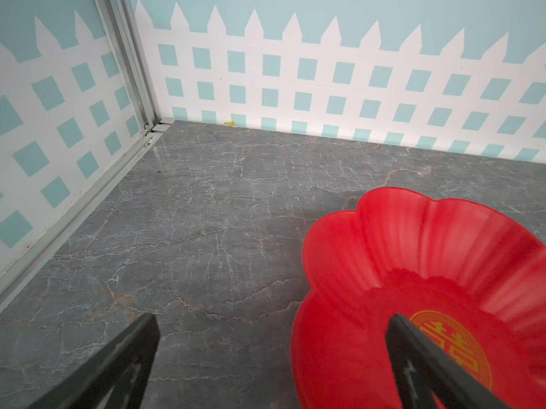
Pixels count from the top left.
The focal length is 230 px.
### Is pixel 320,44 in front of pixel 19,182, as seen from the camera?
No.

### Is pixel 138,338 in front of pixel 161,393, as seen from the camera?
Yes.

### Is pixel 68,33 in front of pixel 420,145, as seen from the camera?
Yes.

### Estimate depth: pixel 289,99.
Approximately 410 millimeters.

